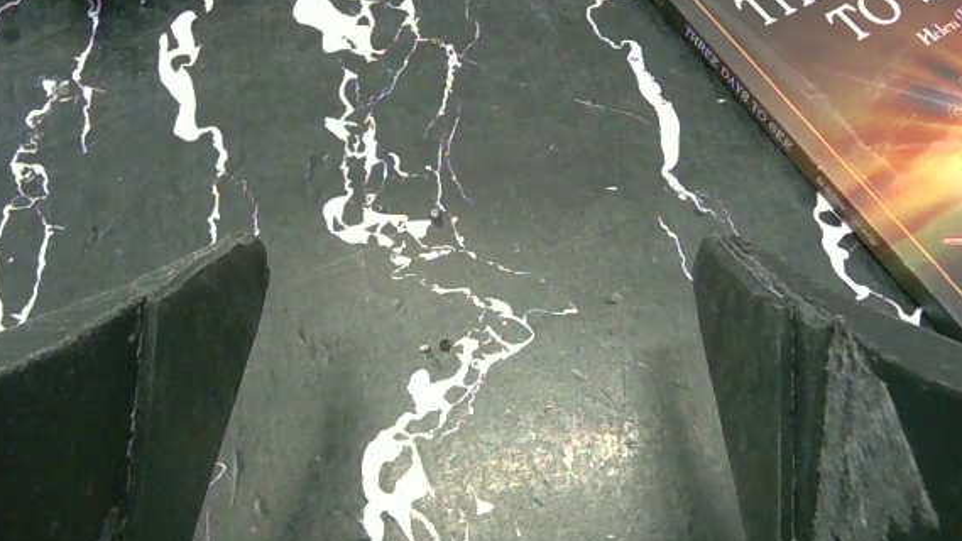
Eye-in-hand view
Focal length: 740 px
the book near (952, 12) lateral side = Right
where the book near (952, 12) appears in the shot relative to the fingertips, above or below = Above
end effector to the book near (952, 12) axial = 9.6 centimetres
